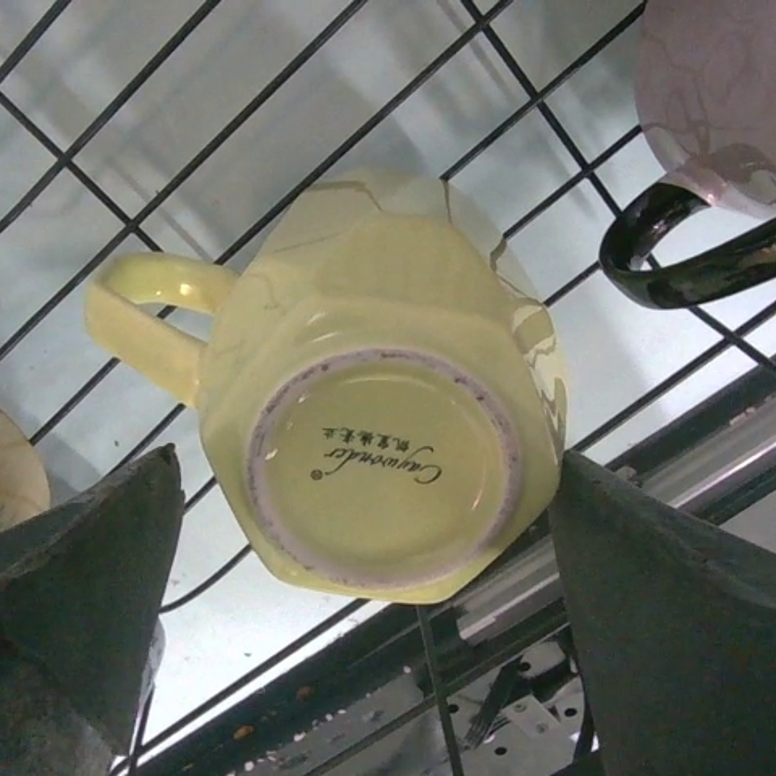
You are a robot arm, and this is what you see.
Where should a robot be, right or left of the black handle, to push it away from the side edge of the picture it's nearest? right
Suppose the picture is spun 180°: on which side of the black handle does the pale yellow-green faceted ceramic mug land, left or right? right
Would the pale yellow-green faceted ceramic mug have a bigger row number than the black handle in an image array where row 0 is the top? yes
